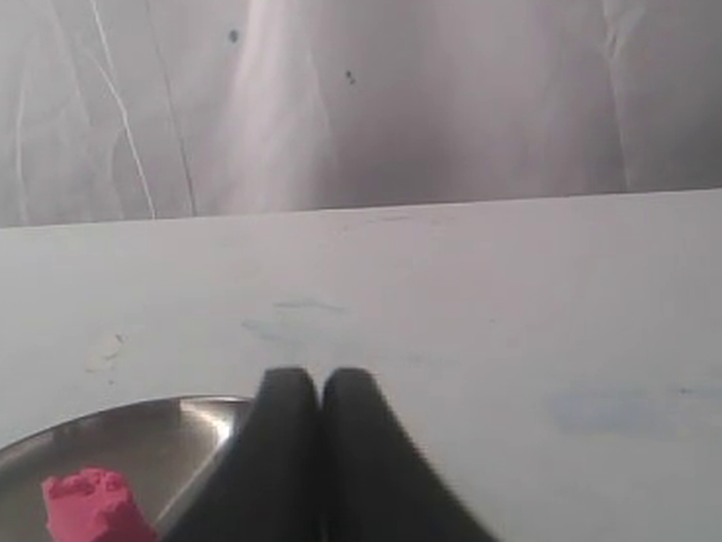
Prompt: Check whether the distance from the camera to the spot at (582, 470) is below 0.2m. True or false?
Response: False

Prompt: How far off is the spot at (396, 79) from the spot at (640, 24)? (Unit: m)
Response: 0.169m

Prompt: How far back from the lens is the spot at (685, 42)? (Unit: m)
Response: 0.623m

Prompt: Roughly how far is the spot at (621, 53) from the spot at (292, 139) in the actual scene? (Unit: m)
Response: 0.247m

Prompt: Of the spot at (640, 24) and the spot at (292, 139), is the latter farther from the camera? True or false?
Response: True

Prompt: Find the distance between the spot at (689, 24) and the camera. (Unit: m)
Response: 0.617m

